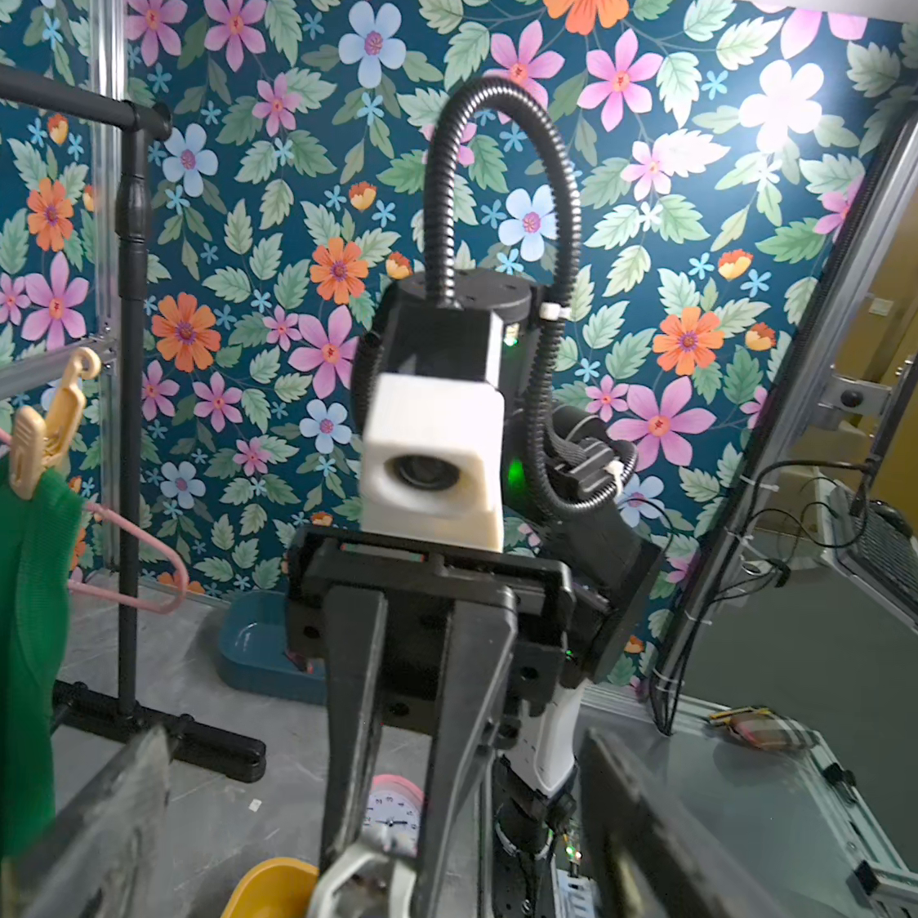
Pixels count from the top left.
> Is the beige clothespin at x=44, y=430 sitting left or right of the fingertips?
Left.
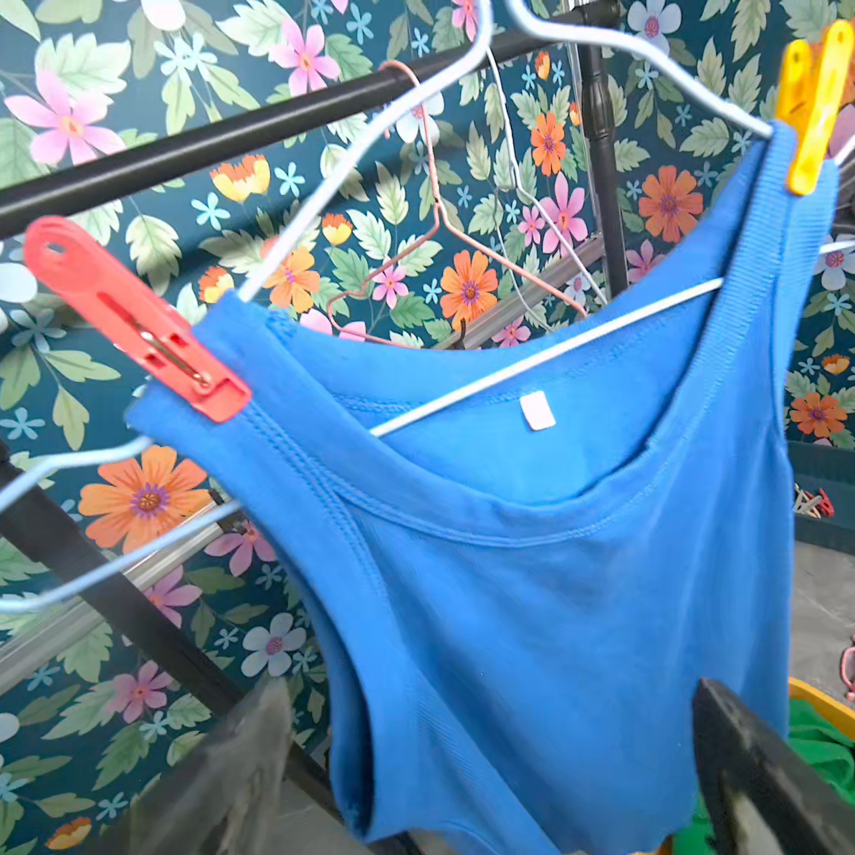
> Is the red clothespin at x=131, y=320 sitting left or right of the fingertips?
Left.
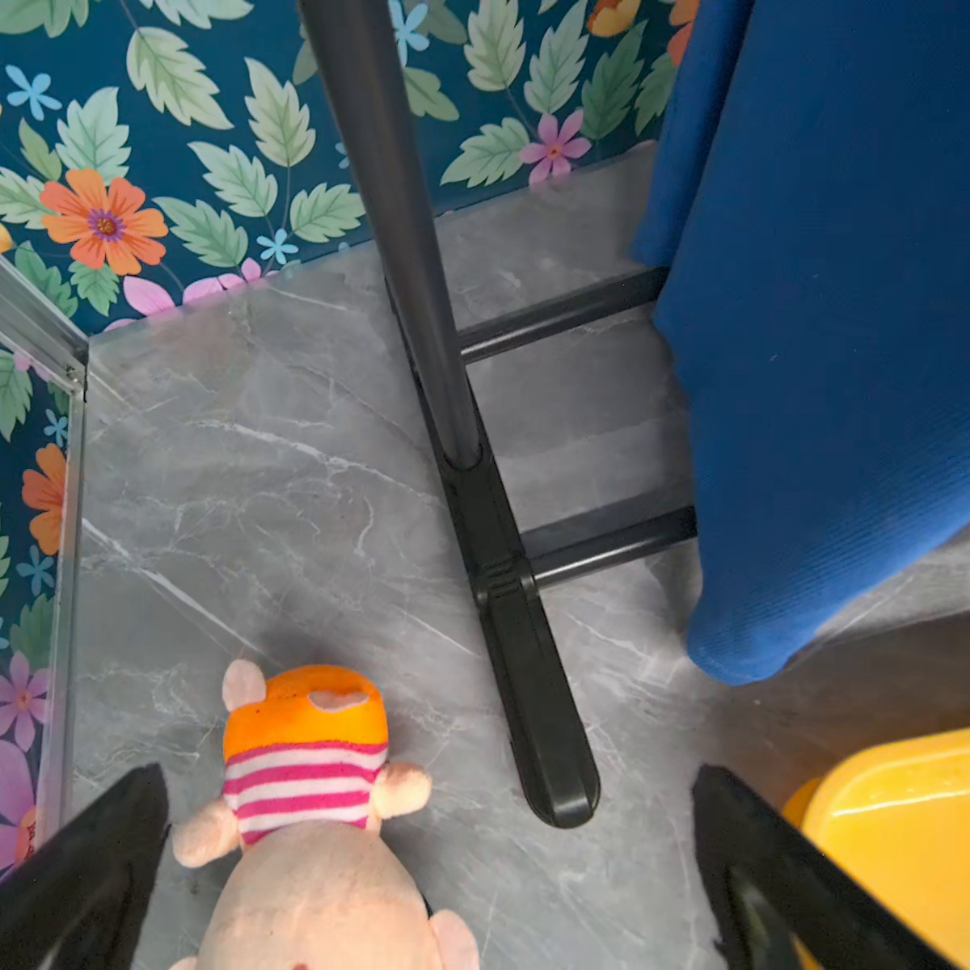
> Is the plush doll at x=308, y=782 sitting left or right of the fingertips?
Left.
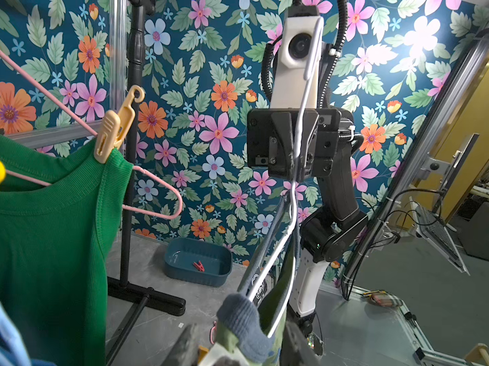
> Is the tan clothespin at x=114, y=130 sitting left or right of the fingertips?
Left.
